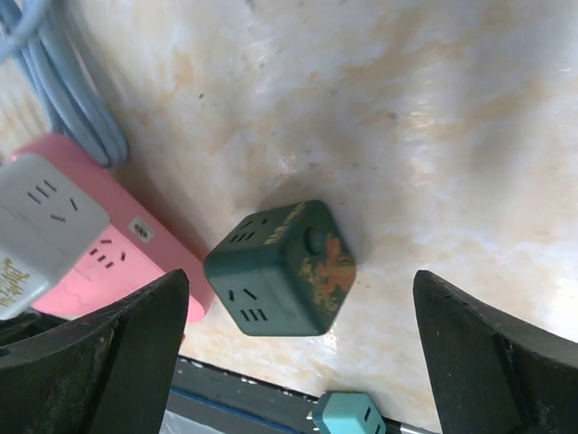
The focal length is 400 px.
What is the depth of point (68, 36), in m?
0.24
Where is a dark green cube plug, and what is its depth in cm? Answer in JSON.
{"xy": [281, 262], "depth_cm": 18.5}
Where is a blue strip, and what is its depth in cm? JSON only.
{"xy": [179, 392], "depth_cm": 45.3}
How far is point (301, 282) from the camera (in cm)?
19.1
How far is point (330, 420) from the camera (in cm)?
30.2
